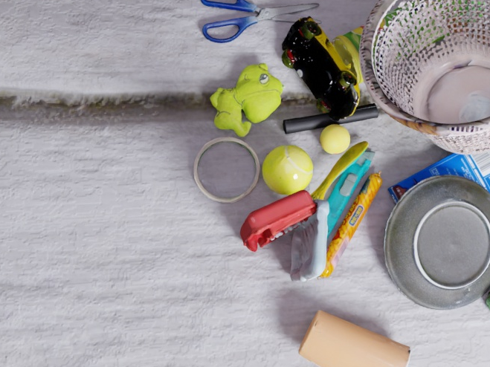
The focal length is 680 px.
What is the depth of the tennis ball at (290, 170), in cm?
87.8
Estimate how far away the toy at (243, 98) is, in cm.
91.1
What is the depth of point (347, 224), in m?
0.886
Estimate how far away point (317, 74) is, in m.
0.892
